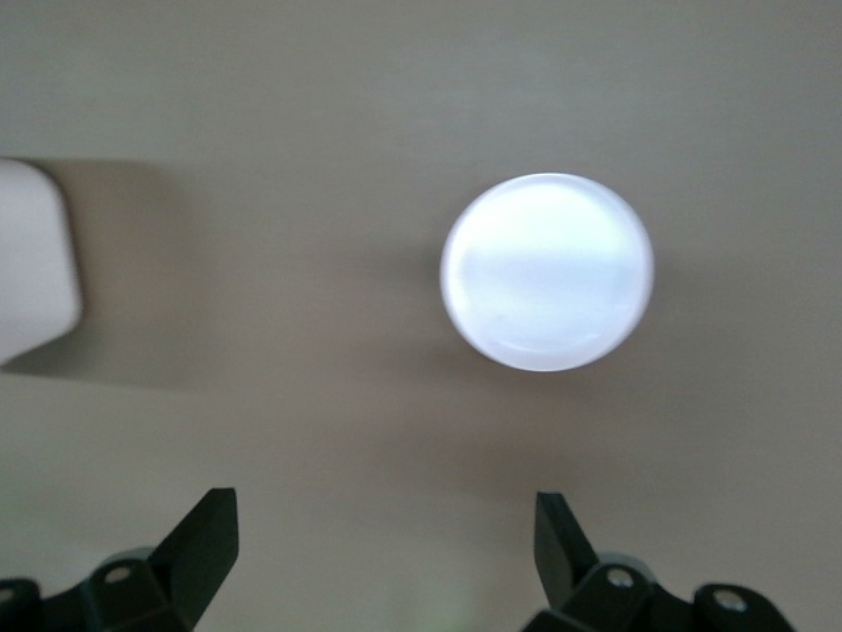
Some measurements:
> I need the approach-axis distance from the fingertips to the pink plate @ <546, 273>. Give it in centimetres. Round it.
32 centimetres forward.
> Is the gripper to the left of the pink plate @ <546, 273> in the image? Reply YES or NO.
YES
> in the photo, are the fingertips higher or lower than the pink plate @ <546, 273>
Lower.
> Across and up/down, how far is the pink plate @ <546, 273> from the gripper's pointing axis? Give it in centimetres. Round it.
13 centimetres right, then 6 centimetres up.
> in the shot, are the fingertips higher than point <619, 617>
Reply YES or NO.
YES.
